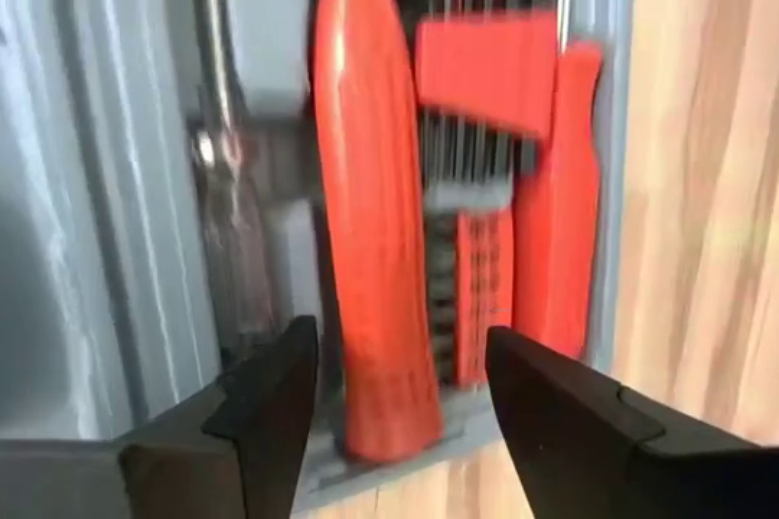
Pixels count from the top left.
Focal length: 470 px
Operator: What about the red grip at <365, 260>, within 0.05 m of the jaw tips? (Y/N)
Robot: Y
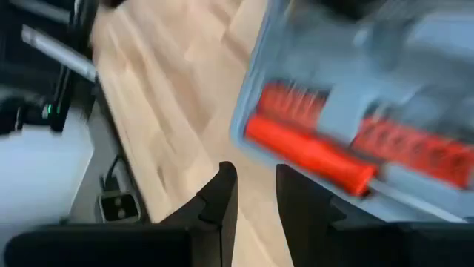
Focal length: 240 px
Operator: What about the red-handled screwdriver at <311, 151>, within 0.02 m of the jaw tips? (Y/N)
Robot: N
